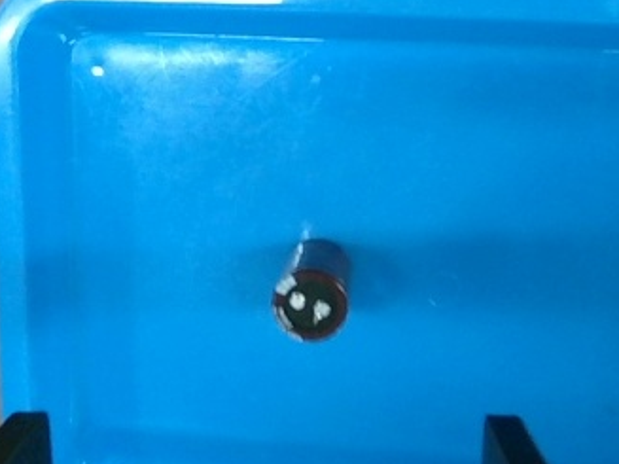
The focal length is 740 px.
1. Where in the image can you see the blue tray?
(x=33, y=285)
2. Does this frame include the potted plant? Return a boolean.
false
